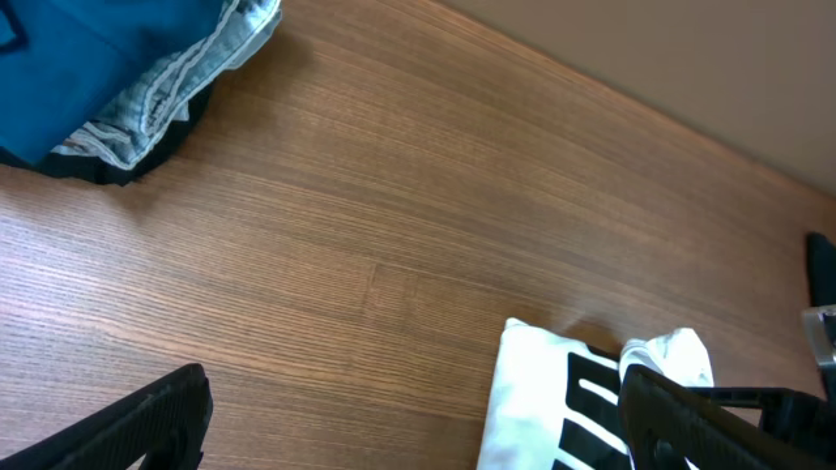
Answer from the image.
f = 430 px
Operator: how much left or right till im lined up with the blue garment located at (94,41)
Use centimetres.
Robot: Left: 16.1 centimetres.
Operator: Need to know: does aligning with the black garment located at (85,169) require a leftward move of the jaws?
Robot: Yep.
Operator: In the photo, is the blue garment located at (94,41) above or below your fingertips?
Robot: Above.
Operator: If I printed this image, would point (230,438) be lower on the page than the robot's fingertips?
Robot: Yep.
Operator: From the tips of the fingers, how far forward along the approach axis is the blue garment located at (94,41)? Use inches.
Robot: 6.2 inches.
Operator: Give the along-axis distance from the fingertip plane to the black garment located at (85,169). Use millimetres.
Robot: 181 millimetres.
